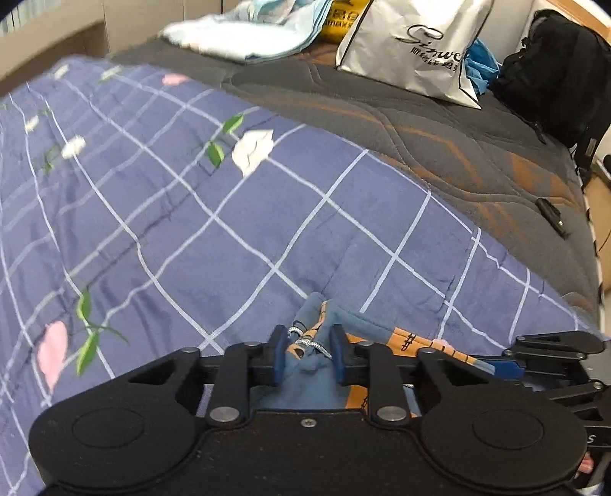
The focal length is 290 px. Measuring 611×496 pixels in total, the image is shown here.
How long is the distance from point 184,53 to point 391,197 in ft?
2.34

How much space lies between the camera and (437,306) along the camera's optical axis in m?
0.20

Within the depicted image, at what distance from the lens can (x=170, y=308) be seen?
6.71 inches

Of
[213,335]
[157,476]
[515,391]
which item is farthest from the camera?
[213,335]

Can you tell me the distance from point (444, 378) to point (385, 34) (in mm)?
589

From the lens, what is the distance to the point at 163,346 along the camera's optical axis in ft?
0.50

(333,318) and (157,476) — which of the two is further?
(333,318)

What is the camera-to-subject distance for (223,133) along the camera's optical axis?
0.25 meters

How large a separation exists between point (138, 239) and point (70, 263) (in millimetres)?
68

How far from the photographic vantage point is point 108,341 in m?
0.15

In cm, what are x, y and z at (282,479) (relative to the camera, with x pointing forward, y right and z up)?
(4.0, -0.5, -3.9)

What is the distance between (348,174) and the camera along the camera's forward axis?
0.23 metres

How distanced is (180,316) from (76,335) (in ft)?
0.28

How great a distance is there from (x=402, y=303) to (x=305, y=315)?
2.78 inches

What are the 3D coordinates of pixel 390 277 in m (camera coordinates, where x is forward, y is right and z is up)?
(0.200, 0.058, -0.010)

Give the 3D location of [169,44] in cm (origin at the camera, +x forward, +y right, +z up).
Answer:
(60.7, -43.4, 67.6)

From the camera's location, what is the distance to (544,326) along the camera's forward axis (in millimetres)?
180

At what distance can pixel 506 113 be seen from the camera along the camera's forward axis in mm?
552

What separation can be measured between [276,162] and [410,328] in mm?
168

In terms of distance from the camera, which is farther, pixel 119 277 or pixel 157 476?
pixel 119 277

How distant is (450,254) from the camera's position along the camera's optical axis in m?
0.21

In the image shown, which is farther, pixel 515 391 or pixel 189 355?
pixel 189 355

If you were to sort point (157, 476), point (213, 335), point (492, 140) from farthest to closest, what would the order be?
1. point (492, 140)
2. point (213, 335)
3. point (157, 476)
